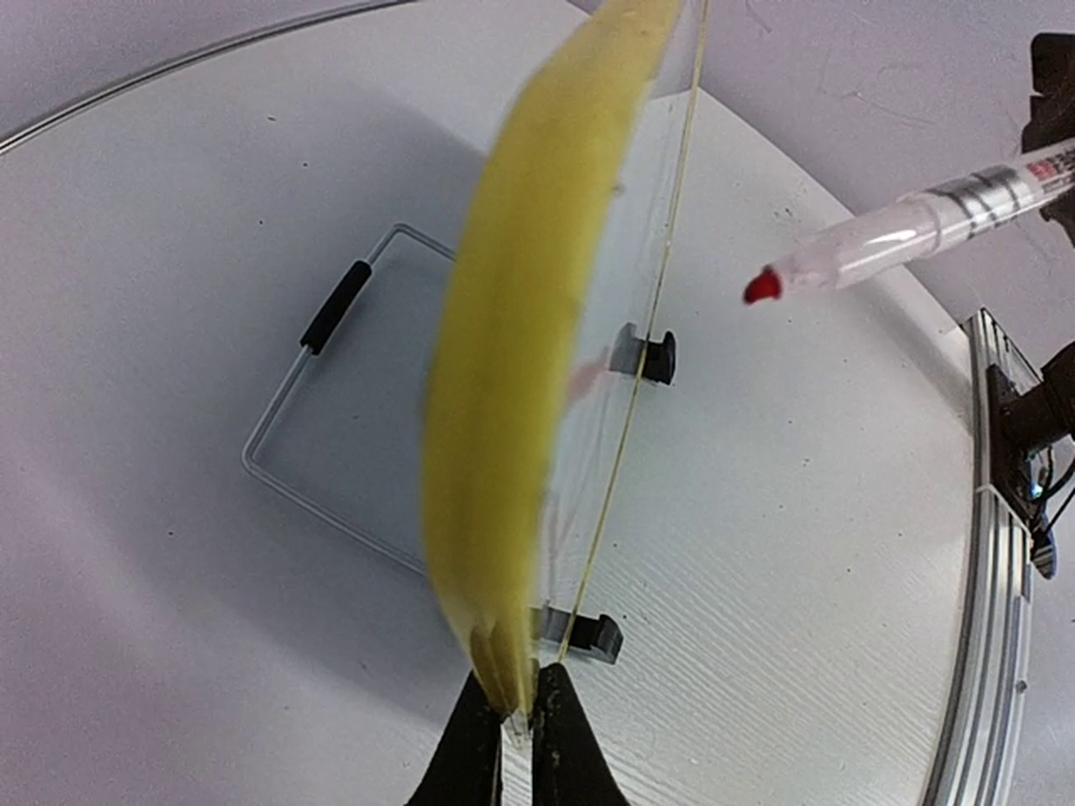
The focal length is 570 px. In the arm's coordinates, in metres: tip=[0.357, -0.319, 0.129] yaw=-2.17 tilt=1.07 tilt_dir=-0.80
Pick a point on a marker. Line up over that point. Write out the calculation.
Marker: pixel (943, 217)
Going straight down, the gripper lands at: (412, 704)
Gap right in the picture ~ 0.035 m
Gap up in the picture ~ 0.048 m
Picture right, in the arm's axes = (cos(yaw), sin(yaw)) = (cos(-2.17), sin(-2.17)) = (-0.564, -0.826)
Picture up, in the arm's axes = (-sin(yaw), cos(yaw)) = (0.826, -0.564)
Move = gap right * picture right + gap up * picture up = 0.035 * (-0.564, -0.826) + 0.048 * (0.826, -0.564) = (0.020, -0.056) m
New position = tip + move = (0.357, -0.319) + (0.020, -0.056) = (0.377, -0.375) m
Length of the move = sqrt(0.020**2 + (-0.056)**2) = 0.059 m
Lined up before the move (within 0.02 m)? 0.059 >= 0.02, so no
